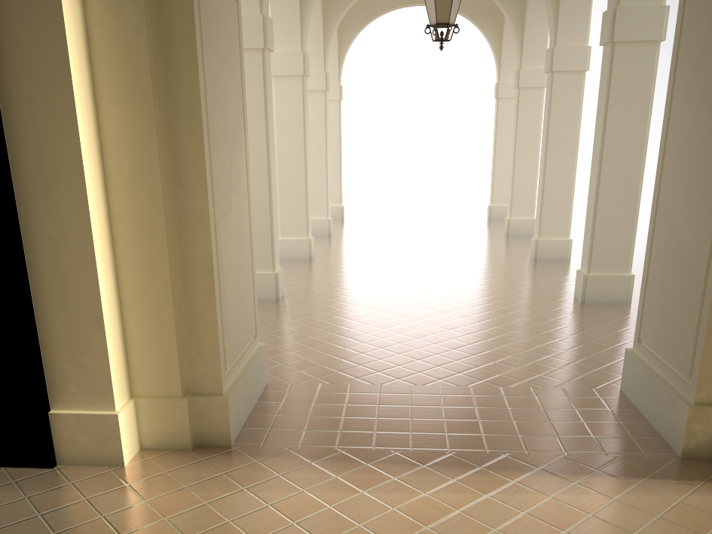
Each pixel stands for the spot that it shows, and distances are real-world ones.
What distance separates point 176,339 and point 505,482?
2.65m

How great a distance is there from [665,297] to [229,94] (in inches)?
155

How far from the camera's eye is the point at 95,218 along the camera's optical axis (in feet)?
15.1

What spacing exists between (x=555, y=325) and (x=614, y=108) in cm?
318

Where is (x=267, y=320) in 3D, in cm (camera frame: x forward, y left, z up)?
(908, 123, -74)

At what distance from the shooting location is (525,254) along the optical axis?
14427 millimetres

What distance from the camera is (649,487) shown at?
14.6 ft

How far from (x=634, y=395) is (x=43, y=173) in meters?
5.19

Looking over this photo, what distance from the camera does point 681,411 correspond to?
4.96 m

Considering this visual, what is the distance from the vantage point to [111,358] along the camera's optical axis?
4.76 metres

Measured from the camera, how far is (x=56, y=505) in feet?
14.0

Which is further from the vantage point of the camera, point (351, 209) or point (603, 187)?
point (351, 209)

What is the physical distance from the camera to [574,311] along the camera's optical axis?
9477 mm

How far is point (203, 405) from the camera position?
5.10m

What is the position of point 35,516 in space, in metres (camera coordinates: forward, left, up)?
(4.12, 2.11, -1.62)

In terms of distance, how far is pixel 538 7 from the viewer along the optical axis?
53.5ft

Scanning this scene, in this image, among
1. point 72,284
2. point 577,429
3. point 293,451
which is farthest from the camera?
point 577,429

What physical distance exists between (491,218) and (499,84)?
153 inches

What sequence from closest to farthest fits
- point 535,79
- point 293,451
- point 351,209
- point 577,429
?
1. point 293,451
2. point 577,429
3. point 535,79
4. point 351,209

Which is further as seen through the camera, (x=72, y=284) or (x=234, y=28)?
(x=234, y=28)

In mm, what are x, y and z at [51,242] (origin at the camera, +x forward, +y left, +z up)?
(4588, 2088, 161)

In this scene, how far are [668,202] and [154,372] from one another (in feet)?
14.5

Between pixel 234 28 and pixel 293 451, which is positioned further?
pixel 234 28
